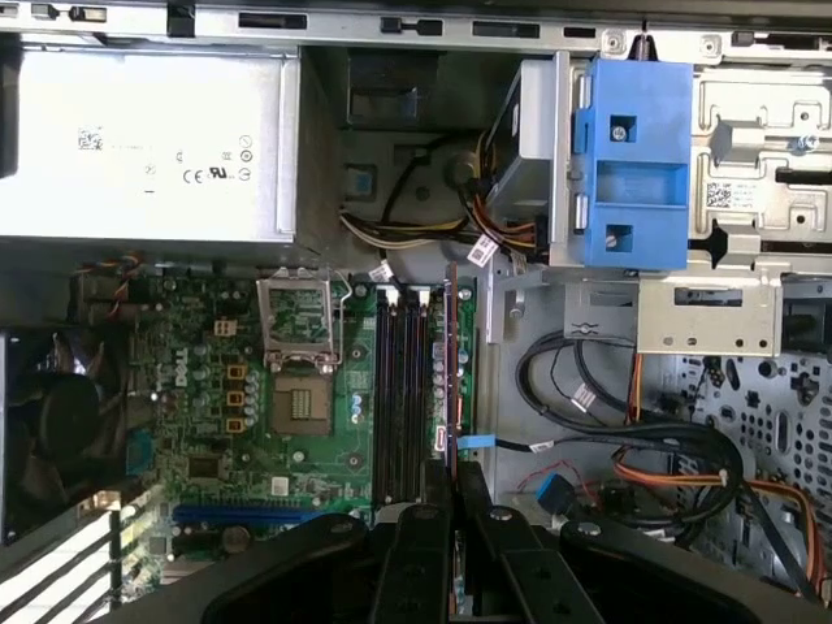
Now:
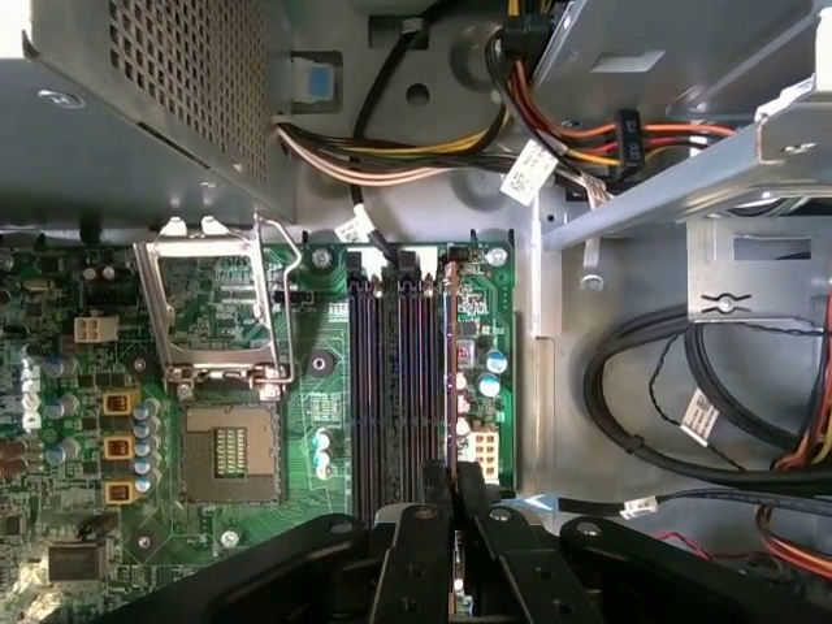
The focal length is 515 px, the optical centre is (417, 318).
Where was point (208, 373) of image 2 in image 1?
[291, 356]
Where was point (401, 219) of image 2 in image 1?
[408, 268]
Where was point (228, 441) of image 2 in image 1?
[299, 398]
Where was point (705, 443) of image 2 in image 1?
[585, 410]
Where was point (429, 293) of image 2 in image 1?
[424, 314]
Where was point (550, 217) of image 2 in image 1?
[498, 271]
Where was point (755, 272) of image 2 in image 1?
[601, 312]
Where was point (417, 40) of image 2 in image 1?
[423, 160]
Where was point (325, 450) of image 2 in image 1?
[358, 405]
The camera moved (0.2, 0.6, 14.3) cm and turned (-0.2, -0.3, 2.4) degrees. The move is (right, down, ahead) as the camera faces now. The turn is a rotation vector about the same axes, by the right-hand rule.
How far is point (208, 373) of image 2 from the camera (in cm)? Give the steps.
Match in image 1: (291, 356)
Lens distortion: small
Without the rotation = (291, 356) rotated by (0.2, 0.3, -2.4) degrees = (296, 359)
Disparity in x = 296 - 208 = 88 px
Pixels from centre = 296 - 417 = -121 px
Depth = (focal length * move right - pixels from centre * move ahead) / disparity = (515 * 0.2 - (-121) * 14.3) / 88 = (103 - (-1730.3)) / 88 = 1833.3 / 88 = 20.8 cm
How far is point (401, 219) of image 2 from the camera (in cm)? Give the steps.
Match in image 1: (408, 268)
Lens distortion: small
Without the rotation = (408, 268) rotated by (0.2, 0.3, -2.4) degrees = (409, 267)
Disparity in y = 267 - 219 = 48 px
Pixels from centre = 267 - 318 = -51 px
Depth = (focal length * move down - pixels from centre * move ahead) / disparity = (515 * 0.6 - (-51) * 14.3) / 48 = (309 - (-729.3)) / 48 = 1038.3 / 48 = 21.6 cm
